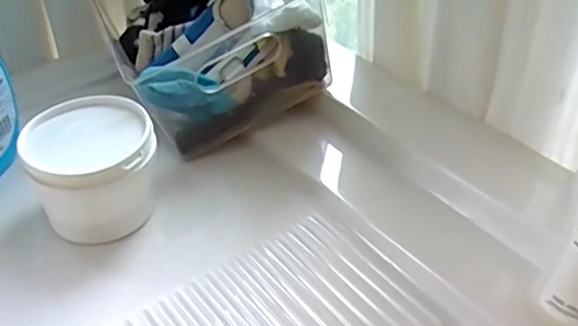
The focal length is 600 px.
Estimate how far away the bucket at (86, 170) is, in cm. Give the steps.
Edges: (88, 96), (88, 244)
Physical size ≈ 15.2 cm
Size in pixels = 244 - 96 = 148 px
Distance from the camera = focal length * physical size / size in pixels = 600 * 15.2 / 148 = 61.6 cm
